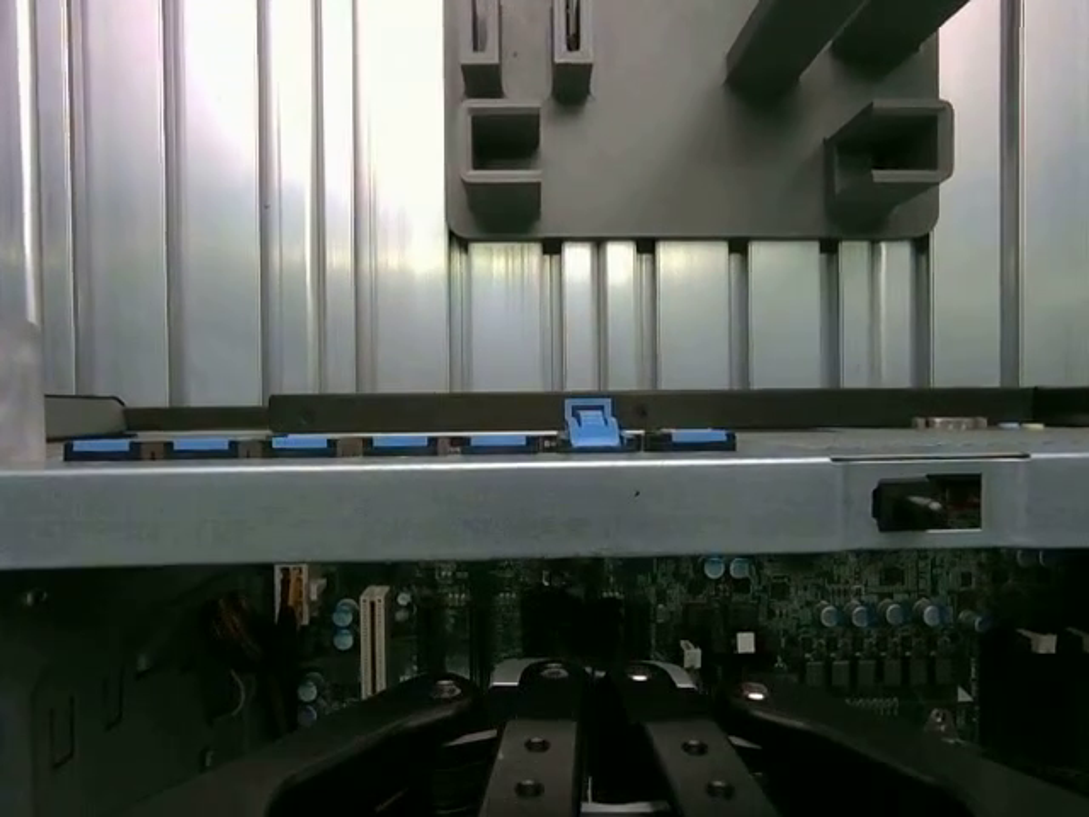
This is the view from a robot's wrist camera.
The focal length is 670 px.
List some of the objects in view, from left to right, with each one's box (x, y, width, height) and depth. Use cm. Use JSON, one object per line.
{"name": "blue plastic clip", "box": [70, 439, 63, 15], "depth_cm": 13.7}
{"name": "blue plastic clip", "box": [170, 437, 61, 16], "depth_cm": 13.8}
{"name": "blue plastic clip", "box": [271, 434, 59, 17], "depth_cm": 13.9}
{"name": "green circuit board", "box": [293, 550, 759, 190], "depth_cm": 26.9}
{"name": "blue plastic clip", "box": [373, 434, 57, 15], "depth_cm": 14.0}
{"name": "blue plastic clip", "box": [565, 398, 56, 51], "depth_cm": 15.3}
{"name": "blue plastic clip", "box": [669, 429, 63, 17], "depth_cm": 14.1}

